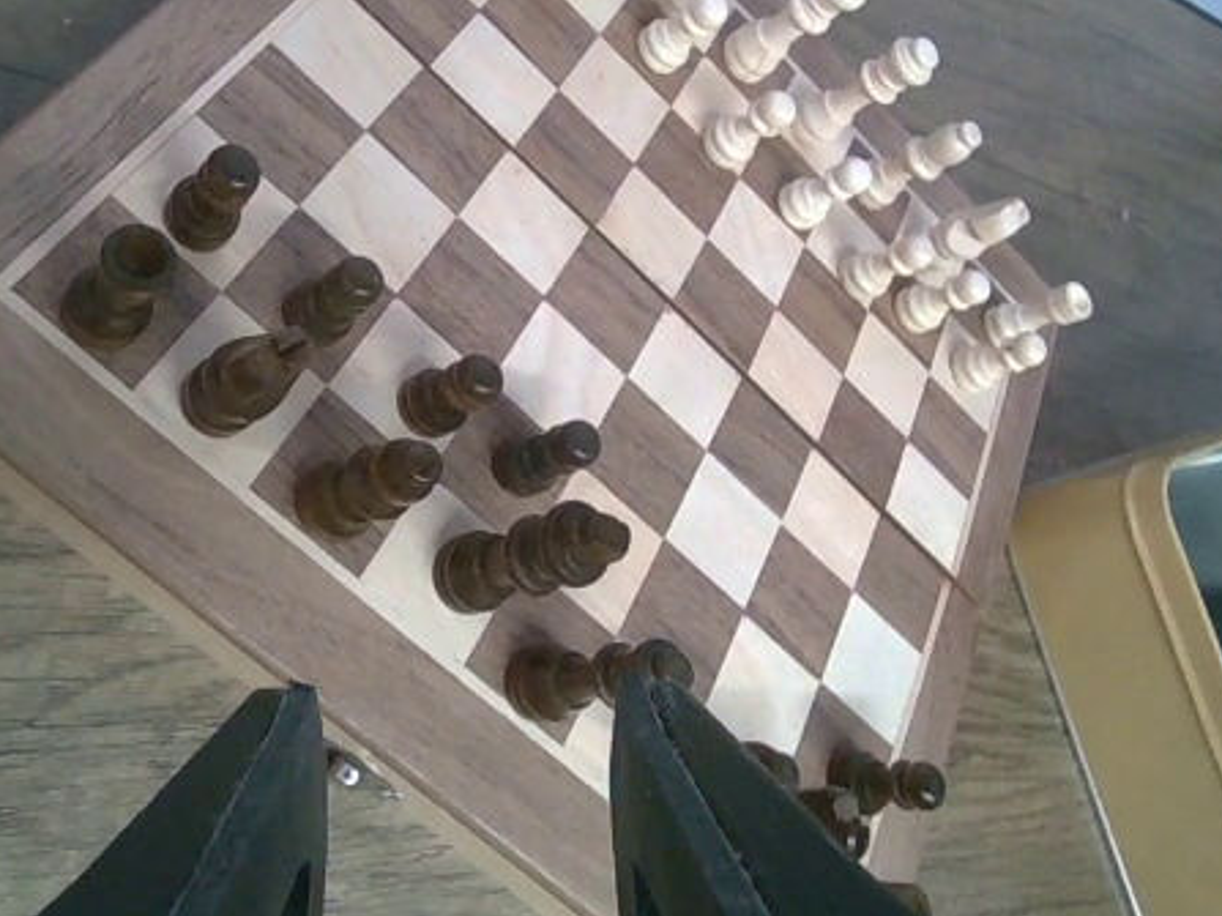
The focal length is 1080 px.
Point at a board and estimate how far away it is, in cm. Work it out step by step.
Pixel: (449, 113)
Endpoints: (159, 12), (840, 744)
Span in the image = √((840 - 159)² + (744 - 12)²) = 1000 px
Real span ≈ 25.0 cm
Distance = focal length · real span / span in the image = 1080 · 25.0 / 1000 = 27.0 cm
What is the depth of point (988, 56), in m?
0.483
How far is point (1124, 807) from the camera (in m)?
0.354
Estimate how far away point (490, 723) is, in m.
0.233
